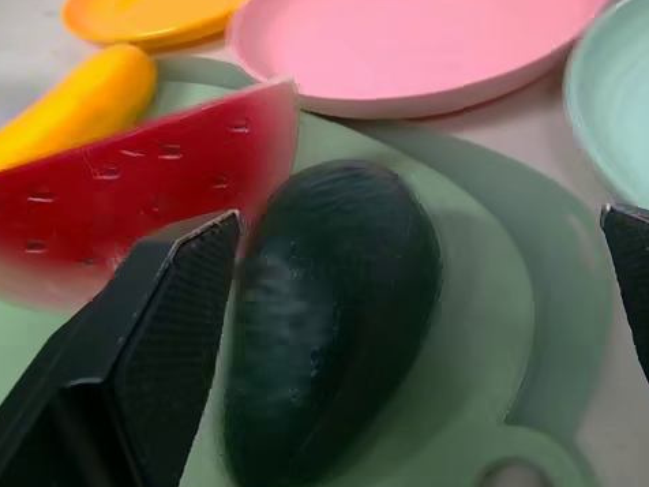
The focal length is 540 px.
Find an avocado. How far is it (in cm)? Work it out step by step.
Position in the image: (338, 280)
Edges: (318, 481), (350, 162)
Apparent size = sqrt((350 - 318)**2 + (481 - 162)**2) = 321 px
True size ~ 8.6 cm
Depth = focal length * true size / apparent size = 540 * 8.6 / 321 = 14.5 cm
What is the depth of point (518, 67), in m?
0.217
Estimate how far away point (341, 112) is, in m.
0.235
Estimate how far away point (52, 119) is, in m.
0.240
